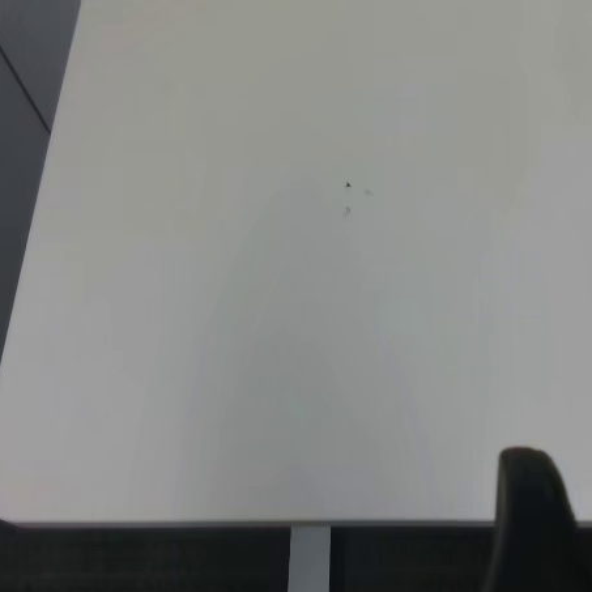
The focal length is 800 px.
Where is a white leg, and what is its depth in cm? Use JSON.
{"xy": [309, 588], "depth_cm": 125.8}
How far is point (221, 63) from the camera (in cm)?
61.6
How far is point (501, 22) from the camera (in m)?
0.623
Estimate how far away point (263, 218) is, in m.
0.554
